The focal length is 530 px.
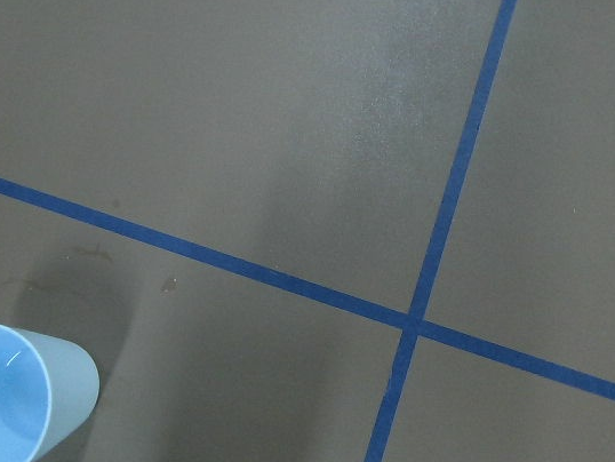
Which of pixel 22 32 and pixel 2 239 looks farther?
pixel 22 32

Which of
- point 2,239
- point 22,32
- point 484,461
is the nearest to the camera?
point 484,461

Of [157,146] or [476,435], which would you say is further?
[157,146]

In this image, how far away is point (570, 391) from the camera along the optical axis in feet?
1.059

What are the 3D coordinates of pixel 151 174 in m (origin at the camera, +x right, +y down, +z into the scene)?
(-0.104, -0.038, 0.349)

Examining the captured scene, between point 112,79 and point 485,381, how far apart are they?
0.315 metres

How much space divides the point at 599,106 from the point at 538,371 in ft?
0.585

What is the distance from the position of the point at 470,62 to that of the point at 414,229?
0.123 meters

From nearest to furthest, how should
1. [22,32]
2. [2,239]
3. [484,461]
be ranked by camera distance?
[484,461]
[2,239]
[22,32]

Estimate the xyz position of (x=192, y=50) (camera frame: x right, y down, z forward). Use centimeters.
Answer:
(-8.0, -12.6, 36.4)

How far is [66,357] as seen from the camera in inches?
11.28

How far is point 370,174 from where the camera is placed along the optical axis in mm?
347

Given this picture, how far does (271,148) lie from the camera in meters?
0.351

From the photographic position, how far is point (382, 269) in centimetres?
33.6

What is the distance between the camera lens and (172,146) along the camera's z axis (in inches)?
13.87

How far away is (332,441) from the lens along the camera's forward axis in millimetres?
320

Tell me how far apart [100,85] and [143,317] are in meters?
0.163

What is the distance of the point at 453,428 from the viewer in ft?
1.051

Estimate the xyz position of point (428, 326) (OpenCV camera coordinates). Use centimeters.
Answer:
(7.5, 5.9, 33.0)

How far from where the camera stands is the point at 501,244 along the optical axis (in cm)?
33.8

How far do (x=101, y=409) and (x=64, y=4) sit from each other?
0.281 meters

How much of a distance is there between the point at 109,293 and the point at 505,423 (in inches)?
10.15
